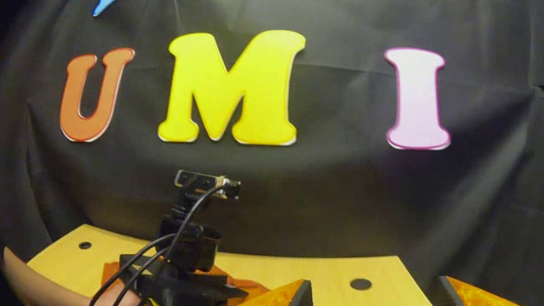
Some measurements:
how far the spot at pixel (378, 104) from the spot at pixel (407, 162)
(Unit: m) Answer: 0.19m.
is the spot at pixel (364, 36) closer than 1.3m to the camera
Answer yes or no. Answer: Yes.
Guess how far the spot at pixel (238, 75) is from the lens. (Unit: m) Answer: 0.66m.
